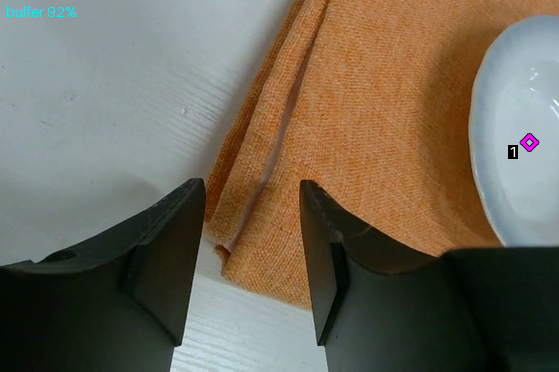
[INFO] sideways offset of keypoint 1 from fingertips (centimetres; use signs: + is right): 19.4
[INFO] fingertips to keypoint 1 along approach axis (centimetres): 9.1
